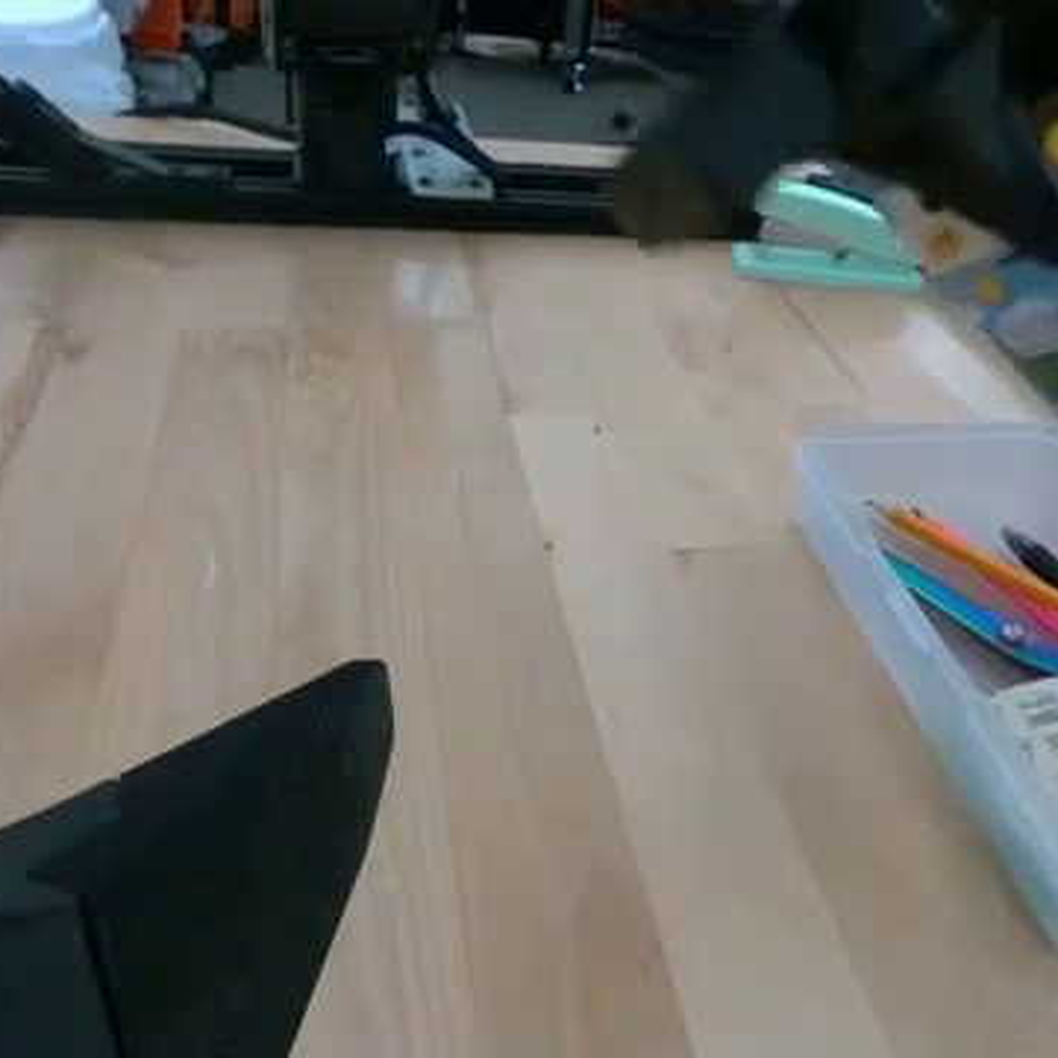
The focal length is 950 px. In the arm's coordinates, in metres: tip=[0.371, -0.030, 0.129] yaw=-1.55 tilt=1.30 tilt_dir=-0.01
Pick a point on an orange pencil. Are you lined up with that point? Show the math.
Orange pencil: at (909, 518)
Where the gripper would land if lowered straight down: below the picture
Offset right in the picture ≈ 0.111 m
Offset up in the picture ≈ 0.230 m
Picture right, in the arm's axes = (cos(yaw), sin(yaw)) = (cos(-1.55), sin(-1.55)) = (0.021, -1.000)
Picture up, in the arm's axes = (-sin(yaw), cos(yaw)) = (1.000, 0.021)
Move = offset right × picture right + offset up × picture up = 0.111 × (0.021, -1.000) + 0.230 × (1.000, 0.021) = (0.232, -0.106) m
Goal = tip + move = (0.371, -0.030) + (0.232, -0.106) = (0.603, -0.136) m
Distance to move = √(0.232² + (-0.106)²) = 0.255 m
Lined up (within 0.02 m)? 0.255 ≥ 0.02, so no
